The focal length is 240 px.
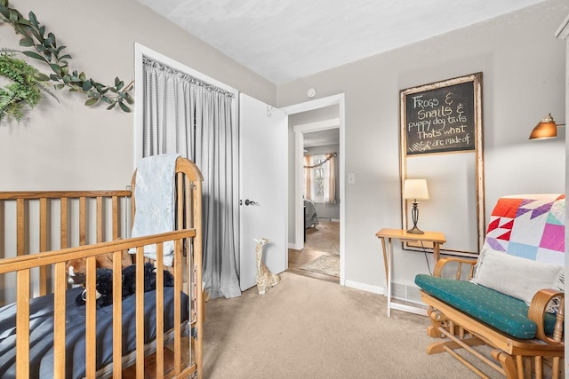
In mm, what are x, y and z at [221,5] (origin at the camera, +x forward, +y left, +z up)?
(1785, 467, 1370)

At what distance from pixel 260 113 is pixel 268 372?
2376 millimetres

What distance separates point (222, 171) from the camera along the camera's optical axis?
2385mm

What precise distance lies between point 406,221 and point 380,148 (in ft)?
2.47

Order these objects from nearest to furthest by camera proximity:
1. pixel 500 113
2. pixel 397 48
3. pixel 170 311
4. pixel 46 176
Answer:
pixel 170 311, pixel 46 176, pixel 500 113, pixel 397 48

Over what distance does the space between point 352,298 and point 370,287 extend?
0.29 meters

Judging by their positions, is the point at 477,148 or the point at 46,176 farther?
the point at 477,148

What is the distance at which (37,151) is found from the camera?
1.34m

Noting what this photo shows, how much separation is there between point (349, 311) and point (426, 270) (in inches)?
32.2

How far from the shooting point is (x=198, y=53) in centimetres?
220

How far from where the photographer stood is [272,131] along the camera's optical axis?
2914mm

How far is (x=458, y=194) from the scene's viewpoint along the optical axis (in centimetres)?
204

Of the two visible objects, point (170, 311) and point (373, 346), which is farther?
point (373, 346)

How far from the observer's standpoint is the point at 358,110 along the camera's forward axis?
254 cm

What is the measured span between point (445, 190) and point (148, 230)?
2.34 meters

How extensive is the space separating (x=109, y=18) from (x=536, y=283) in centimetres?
304

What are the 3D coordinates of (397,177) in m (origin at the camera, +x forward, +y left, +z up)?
(2.33, -1.10, 0.11)

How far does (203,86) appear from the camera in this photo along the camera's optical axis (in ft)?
7.34

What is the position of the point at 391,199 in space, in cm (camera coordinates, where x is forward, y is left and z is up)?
(235, -105, -10)

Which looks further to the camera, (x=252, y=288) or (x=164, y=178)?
(x=252, y=288)

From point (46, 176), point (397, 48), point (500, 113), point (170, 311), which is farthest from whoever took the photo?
point (397, 48)

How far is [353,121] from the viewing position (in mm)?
2572

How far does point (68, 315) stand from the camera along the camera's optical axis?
100cm
